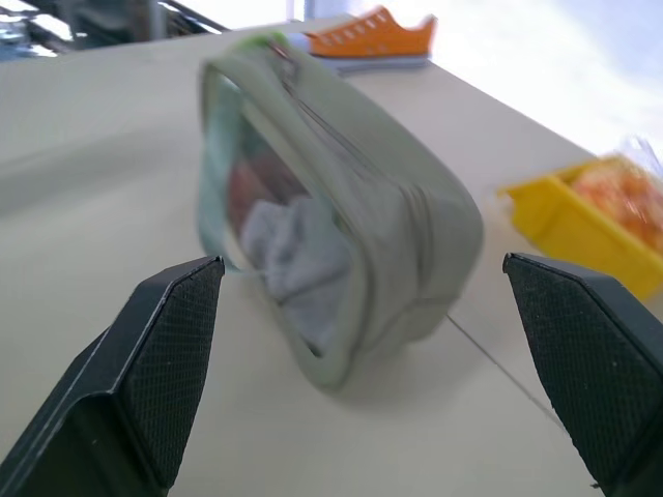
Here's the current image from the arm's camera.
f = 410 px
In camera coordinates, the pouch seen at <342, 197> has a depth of 20.1 centimetres.
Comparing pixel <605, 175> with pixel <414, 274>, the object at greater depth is pixel <605, 175>.
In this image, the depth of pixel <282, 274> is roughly 29.5 centimetres.
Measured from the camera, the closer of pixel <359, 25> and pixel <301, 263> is pixel <301, 263>.
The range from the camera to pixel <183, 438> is 7.5 centimetres.
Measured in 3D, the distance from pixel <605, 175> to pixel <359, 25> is 40.0 centimetres.
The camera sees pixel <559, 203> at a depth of 41.1 centimetres.
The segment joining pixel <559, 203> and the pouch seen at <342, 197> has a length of 31.1 centimetres.
